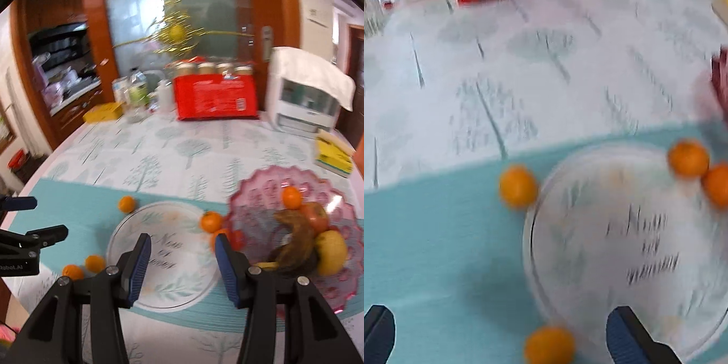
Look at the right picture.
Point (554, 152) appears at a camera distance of twelve inches.
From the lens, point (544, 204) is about eleven inches away.
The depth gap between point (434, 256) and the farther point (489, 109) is four inches.
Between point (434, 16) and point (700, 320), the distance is twenty-one inches.
